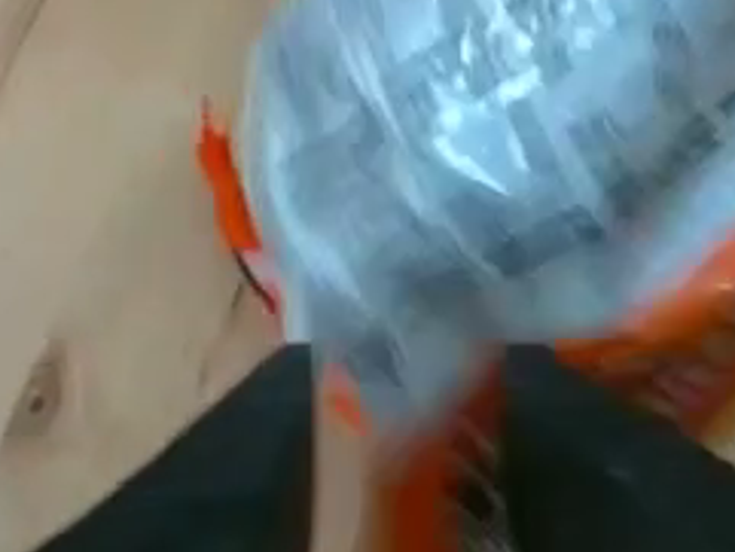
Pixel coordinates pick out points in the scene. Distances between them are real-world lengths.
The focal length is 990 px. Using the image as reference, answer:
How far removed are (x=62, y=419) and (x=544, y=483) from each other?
0.107 metres

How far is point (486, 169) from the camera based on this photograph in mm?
102

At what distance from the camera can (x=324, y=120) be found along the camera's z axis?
4.38 inches

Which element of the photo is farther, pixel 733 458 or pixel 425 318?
pixel 733 458

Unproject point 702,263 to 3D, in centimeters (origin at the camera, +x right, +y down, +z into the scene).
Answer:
(3.0, -0.1, 9.1)

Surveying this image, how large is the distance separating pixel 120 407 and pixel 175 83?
0.222 ft

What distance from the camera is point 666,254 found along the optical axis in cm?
9.4

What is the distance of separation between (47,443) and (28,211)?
4.6 centimetres

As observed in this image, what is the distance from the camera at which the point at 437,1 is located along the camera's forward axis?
4.22 inches

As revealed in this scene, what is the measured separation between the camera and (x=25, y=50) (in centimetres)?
20.4

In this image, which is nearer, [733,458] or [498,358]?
[498,358]

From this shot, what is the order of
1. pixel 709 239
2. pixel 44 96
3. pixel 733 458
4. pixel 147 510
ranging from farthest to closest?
1. pixel 44 96
2. pixel 733 458
3. pixel 709 239
4. pixel 147 510

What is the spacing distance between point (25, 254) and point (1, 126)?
30 millimetres

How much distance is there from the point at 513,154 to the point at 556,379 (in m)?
0.023

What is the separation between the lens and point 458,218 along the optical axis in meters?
0.103

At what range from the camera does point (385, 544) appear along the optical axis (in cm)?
10.6

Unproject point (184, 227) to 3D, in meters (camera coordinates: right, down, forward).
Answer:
(-0.035, -0.009, 0.186)

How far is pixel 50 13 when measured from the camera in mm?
208

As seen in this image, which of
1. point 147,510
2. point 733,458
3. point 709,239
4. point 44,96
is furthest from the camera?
point 44,96

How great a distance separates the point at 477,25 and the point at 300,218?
2.9 centimetres

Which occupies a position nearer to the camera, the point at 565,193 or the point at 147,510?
the point at 147,510

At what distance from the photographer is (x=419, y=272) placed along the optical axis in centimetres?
10.5

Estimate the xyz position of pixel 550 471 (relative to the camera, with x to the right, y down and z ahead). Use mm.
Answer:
(16, 17, 88)
